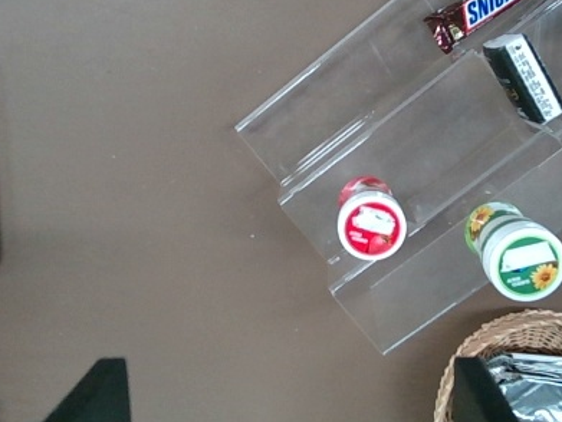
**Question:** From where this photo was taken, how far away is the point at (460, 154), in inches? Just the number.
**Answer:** 23.2

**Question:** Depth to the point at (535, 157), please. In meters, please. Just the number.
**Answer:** 0.487

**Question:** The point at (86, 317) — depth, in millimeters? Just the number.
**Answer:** 678

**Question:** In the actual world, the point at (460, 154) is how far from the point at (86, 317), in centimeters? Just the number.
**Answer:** 45.3

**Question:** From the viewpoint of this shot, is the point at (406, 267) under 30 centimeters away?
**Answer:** Nope

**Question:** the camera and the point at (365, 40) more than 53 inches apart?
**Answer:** Nope

